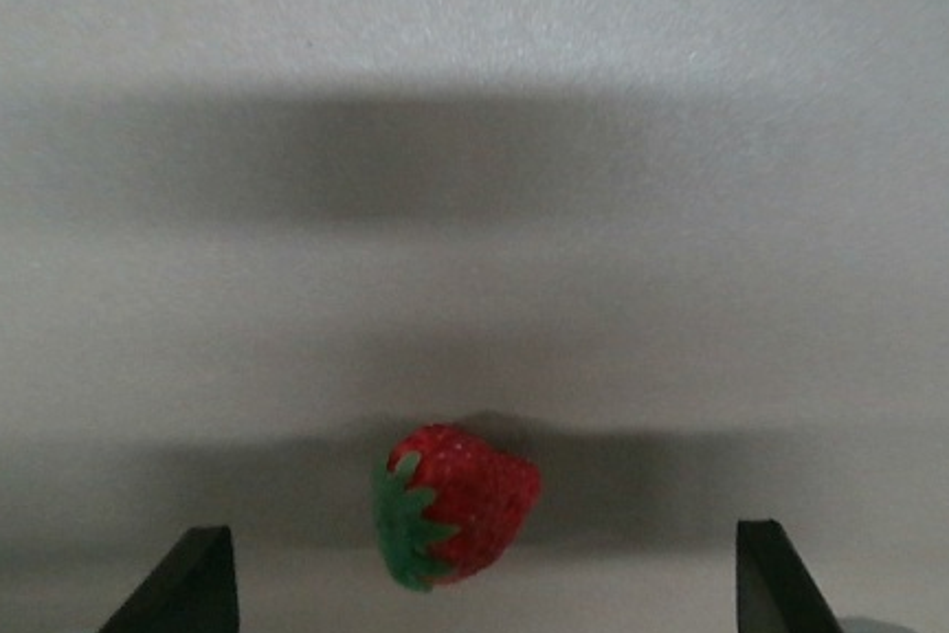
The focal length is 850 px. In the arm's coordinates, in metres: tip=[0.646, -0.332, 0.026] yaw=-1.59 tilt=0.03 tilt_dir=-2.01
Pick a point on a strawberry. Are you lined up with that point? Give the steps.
Strawberry: pixel (453, 497)
Where the gripper would land: (489, 514)
Offset right in the image ≈ -0.007 m
Offset up in the image ≈ 0.004 m
Image right, in the arm's axes = (cos(yaw), sin(yaw)) = (cos(-1.59), sin(-1.59)) = (-0.019, -1.000)
Image up, in the arm's axes = (-sin(yaw), cos(yaw)) = (1.000, -0.019)
Move = offset right × image right + offset up × image up = -0.007 × (-0.019, -1.000) + 0.004 × (1.000, -0.019) = (0.004, 0.007) m
New position = tip + move = (0.646, -0.332) + (0.004, 0.007) = (0.650, -0.325) m
Length of the move = √(0.004² + 0.007²) = 0.008 m
Lined up (within 0.02 m)? 0.008 < 0.02, so yes
